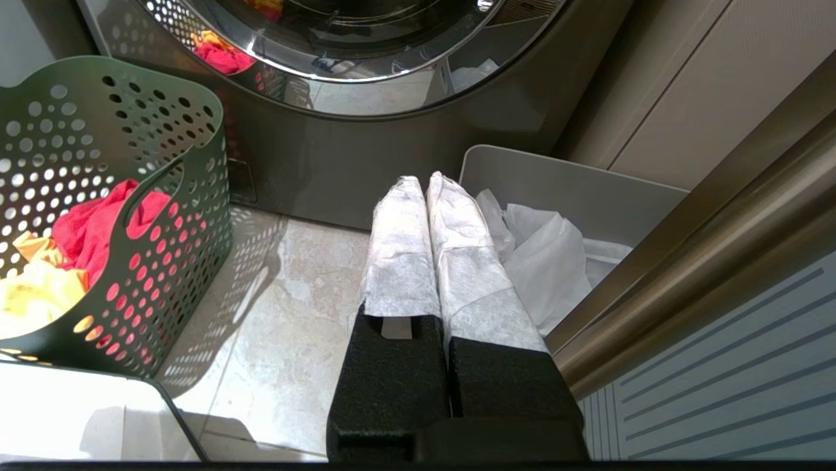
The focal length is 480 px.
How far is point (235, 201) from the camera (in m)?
0.872
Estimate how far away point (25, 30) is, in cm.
65.9
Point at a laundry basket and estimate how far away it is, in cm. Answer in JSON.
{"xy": [103, 123], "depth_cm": 72.2}
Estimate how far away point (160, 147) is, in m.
0.762
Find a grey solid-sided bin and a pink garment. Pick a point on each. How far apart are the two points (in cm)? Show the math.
Grey solid-sided bin: at (616, 205), depth ≈ 67.4 cm
Pink garment: at (230, 60), depth ≈ 60.1 cm
Gap across the image ≈ 55.5 cm
Depth gap = 67.4 − 60.1 = 7.3 cm
Straight-line distance = √(gap across the image² + depth gap²) = √(55.5² + 7.3²) = 56.0 cm
